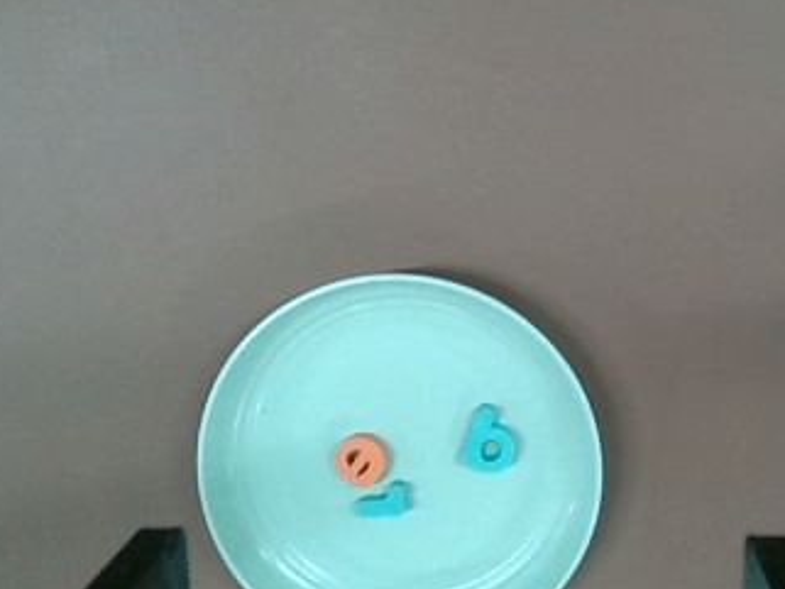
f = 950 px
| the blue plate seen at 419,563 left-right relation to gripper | left |
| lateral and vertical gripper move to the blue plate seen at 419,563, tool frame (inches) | left 2 / down 6 |
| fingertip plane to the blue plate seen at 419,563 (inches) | 12 |
